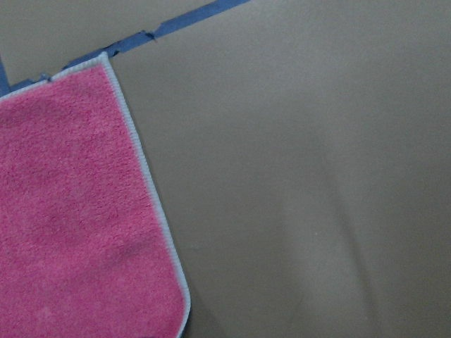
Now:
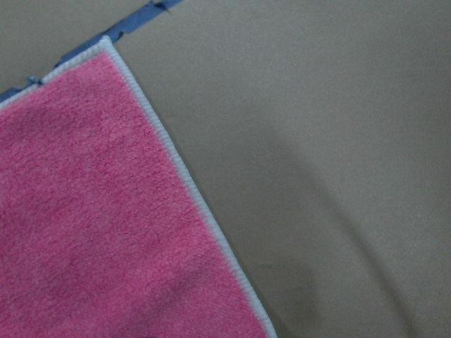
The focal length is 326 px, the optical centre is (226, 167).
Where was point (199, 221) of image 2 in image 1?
[150, 206]
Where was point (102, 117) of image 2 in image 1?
[91, 115]
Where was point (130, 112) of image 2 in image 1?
[113, 114]
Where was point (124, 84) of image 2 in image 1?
[111, 92]
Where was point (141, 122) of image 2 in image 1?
[119, 123]
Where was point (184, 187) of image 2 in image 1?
[143, 179]
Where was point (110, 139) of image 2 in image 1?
[94, 132]
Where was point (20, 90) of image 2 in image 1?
[34, 82]
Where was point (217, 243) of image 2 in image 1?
[160, 225]
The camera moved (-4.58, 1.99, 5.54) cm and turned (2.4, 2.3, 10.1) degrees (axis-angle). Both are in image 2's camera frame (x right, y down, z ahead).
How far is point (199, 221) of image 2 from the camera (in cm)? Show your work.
In image 1: (150, 206)
Lens distortion: small
Corrected for the turn = (150, 206) rotated by (-2.4, -2.3, -10.1) degrees = (145, 234)
Disparity in x = 145 − 199 = -54 px
Pixels from centre = 145 − 226 = -81 px
Depth = (focal length × move right − pixels from centre × move ahead) / disparity = (326 × (-4.58) − (-81) × 5.54) / (-54) = (-1493.08 − (-448.74)) / (-54) = -1044.34 / (-54) = 19.3 cm
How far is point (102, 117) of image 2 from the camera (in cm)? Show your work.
In image 1: (91, 115)
Lens distortion: small
Corrected for the turn = (91, 115) rotated by (-2.4, -2.3, -10.1) degrees = (70, 154)
Disparity in y = 154 − 117 = 37 px
Pixels from centre = 154 − 167 = -13 px
Depth = (focal length × move down − pixels from centre × move ahead) / disparity = (326 × 1.99 − (-13) × 5.54) / 37 = (648.74 − (-72.02)) / 37 = 720.76 / 37 = 19.5 cm
